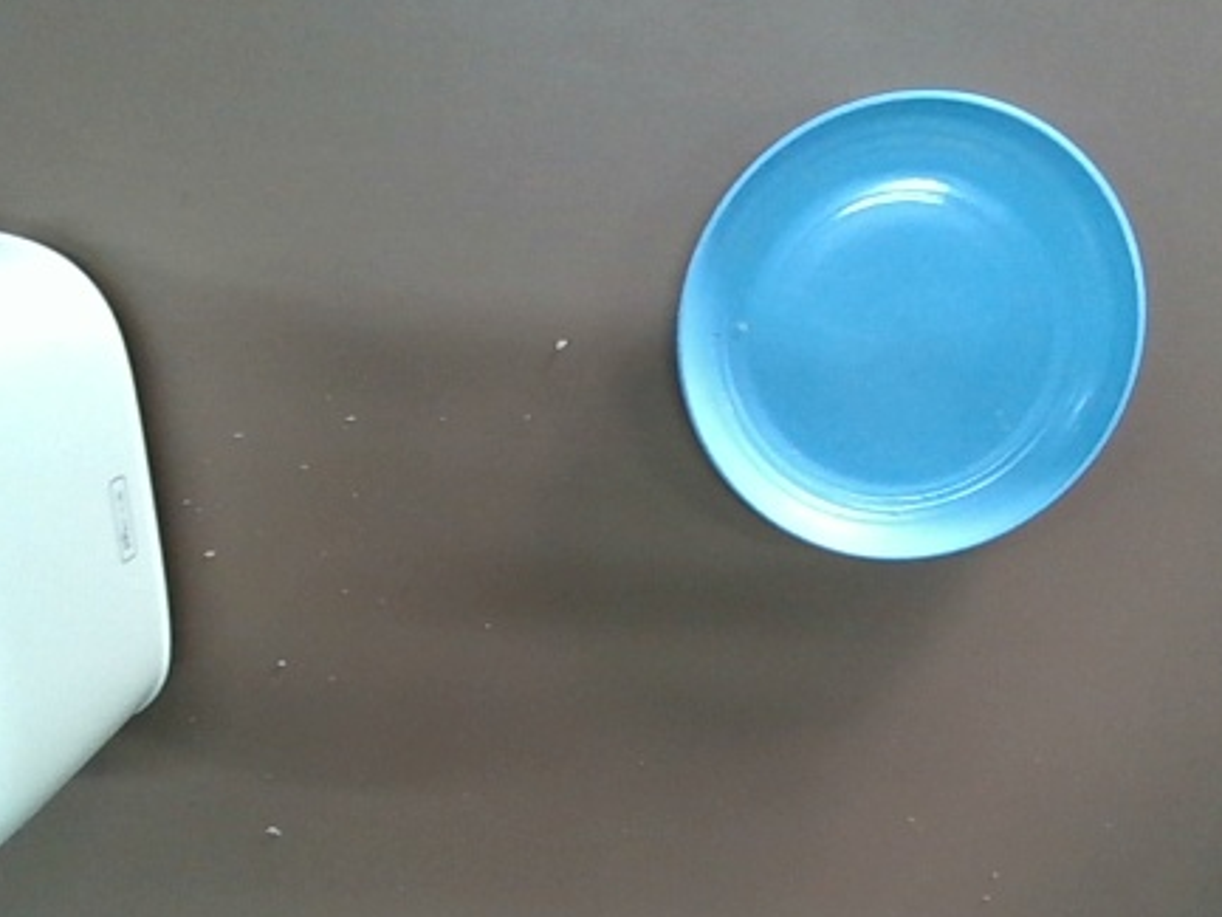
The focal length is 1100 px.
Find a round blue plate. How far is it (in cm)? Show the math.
Pixel: (912, 300)
Endpoints: (678, 324), (1144, 324)
Size in the image = 1144 - 678 = 466 px
Physical size ≈ 19.7 cm
Distance = focal length × physical size / size in the image = 1100 × 19.7 / 466 = 46.5 cm
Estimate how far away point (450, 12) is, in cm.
43.9
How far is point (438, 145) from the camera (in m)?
0.457
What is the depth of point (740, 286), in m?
0.470
